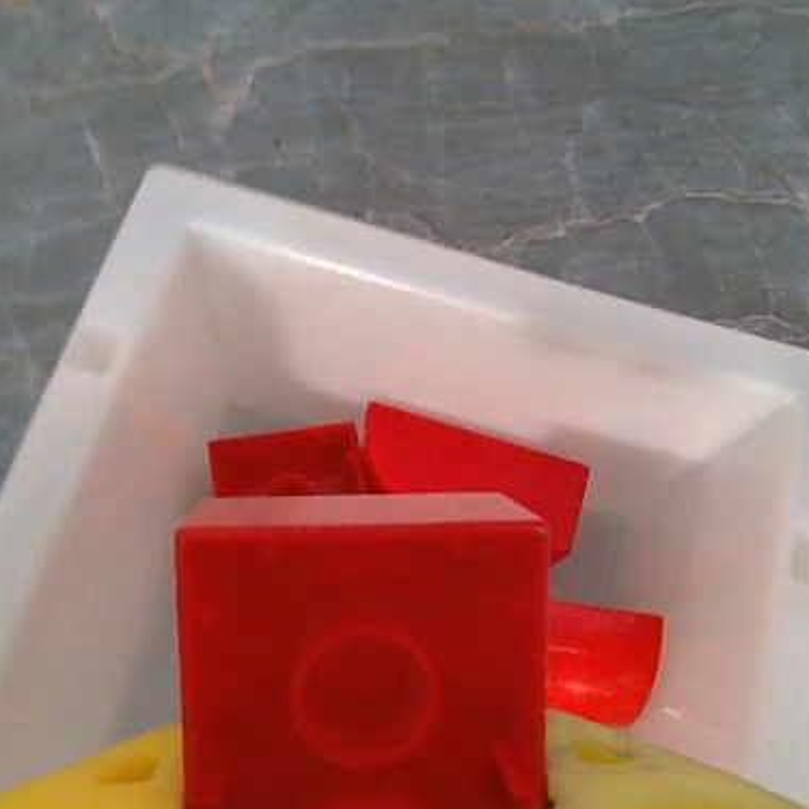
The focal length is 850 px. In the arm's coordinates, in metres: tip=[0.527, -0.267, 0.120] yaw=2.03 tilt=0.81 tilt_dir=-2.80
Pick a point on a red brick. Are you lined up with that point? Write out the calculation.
Red brick: pixel (361, 725)
Going straight down, the gripper lands at: (375, 762)
Error right in the image ≈ -0.004 m
Error up in the image ≈ 0.003 m
Image right, in the arm's axes = (cos(yaw), sin(yaw)) = (cos(2.03), sin(2.03)) = (-0.443, 0.896)
Image up, in the arm's axes = (-sin(yaw), cos(yaw)) = (-0.896, -0.443)
Move = error right · image right + error up · image up = -0.004 · (-0.443, 0.896) + 0.003 · (-0.896, -0.443) = (-0.001, -0.005) m
Target = tip + move = (0.527, -0.267) + (-0.001, -0.005) = (0.526, -0.272) m
Distance to move = √((-0.001)² + (-0.005)²) = 0.005 m
Lined up (within 0.02 m)? 0.005 < 0.02, so yes
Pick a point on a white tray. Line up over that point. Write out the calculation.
White tray: pixel (311, 318)
Going straight down, the gripper lands at: (375, 762)
Error right in the image ≈ -0.007 m
Error up in the image ≈ 0.075 m
Image right, in the arm's axes = (cos(yaw), sin(yaw)) = (cos(2.03), sin(2.03)) = (-0.443, 0.896)
Image up, in the arm's axes = (-sin(yaw), cos(yaw)) = (-0.896, -0.443)
Move = error right · image right + error up · image up = -0.007 · (-0.443, 0.896) + 0.075 · (-0.896, -0.443) = (-0.064, -0.039) m
Target = tip + move = (0.527, -0.267) + (-0.064, -0.039) = (0.463, -0.306) m
Distance to move = √((-0.064)² + (-0.039)²) = 0.075 m
Lined up before the move (within 0.02 m)? 0.075 ≥ 0.02, so no
